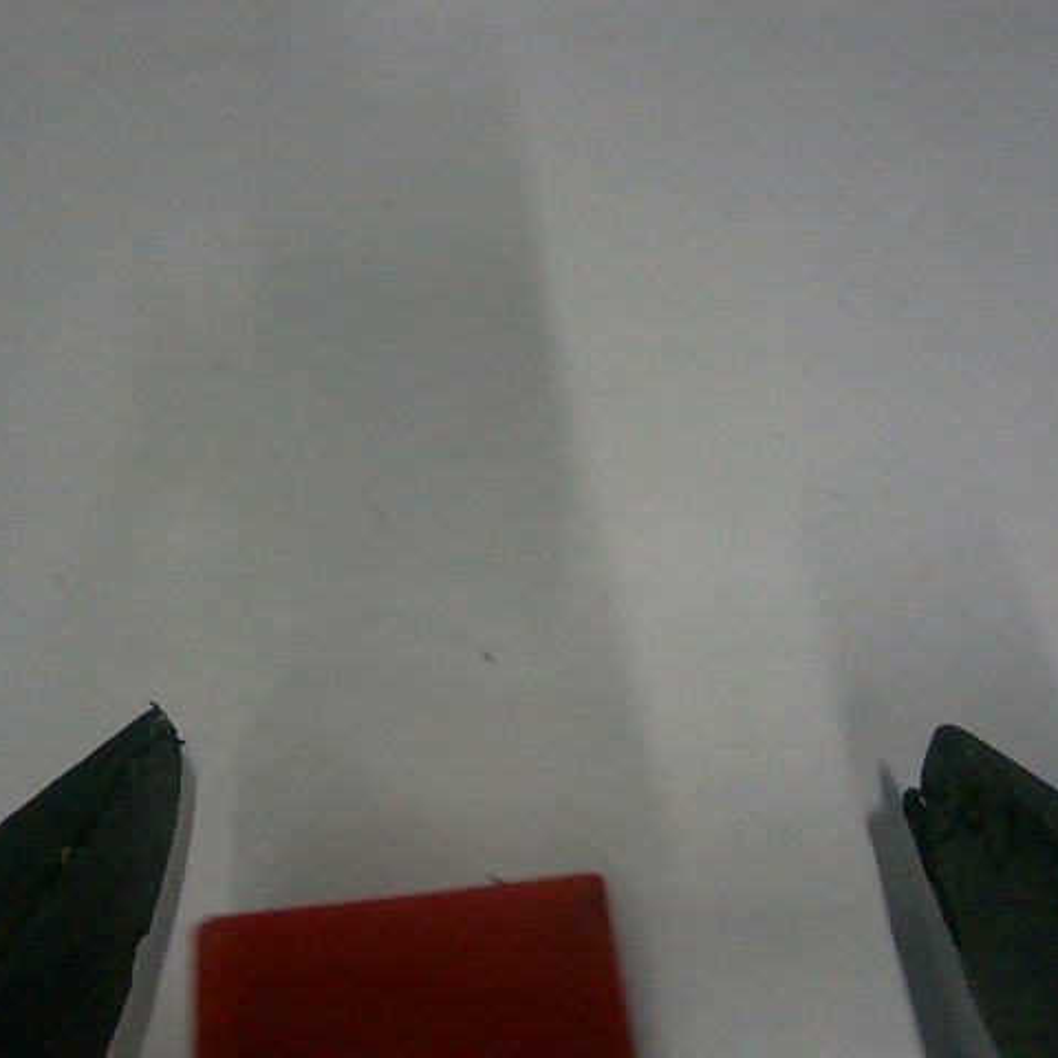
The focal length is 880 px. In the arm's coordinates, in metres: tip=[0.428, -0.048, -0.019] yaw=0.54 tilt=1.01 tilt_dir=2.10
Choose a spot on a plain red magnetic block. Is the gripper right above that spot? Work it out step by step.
Plain red magnetic block: pixel (497, 970)
Spot straight below the gripper: (544, 767)
Gap right in the image: about -0.006 m
Gap up in the image: about -0.023 m
Image right, in the arm's axes = (cos(yaw), sin(yaw)) = (cos(0.54), sin(0.54)) = (0.858, 0.514)
Image up, in the arm's axes = (-sin(yaw), cos(yaw)) = (-0.514, 0.858)
Move = gap right * image right + gap up * image up = -0.006 * (0.858, 0.514) + (-0.023) * (-0.514, 0.858) = (0.007, -0.023) m
Goal = tip + move = (0.428, -0.048) + (0.007, -0.023) = (0.435, -0.071) m
Length of the move = sqrt(0.007^2 + (-0.023)^2) = 0.024 m
Lined up (within 0.02 m)? 0.024 >= 0.02, so no
